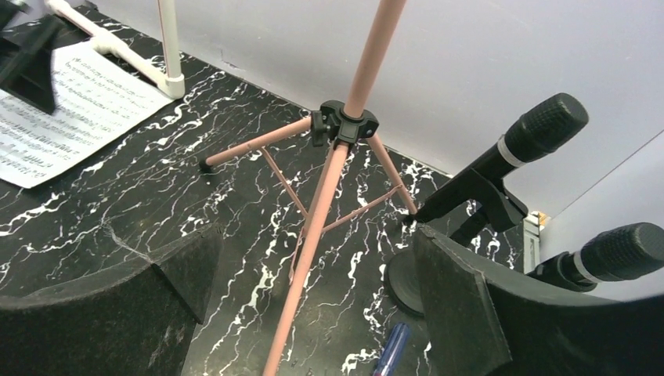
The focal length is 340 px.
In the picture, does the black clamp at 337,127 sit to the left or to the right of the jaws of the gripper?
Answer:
right
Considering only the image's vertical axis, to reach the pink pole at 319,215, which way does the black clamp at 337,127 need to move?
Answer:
down
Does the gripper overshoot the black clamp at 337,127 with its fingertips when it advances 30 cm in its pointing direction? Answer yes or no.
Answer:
Yes
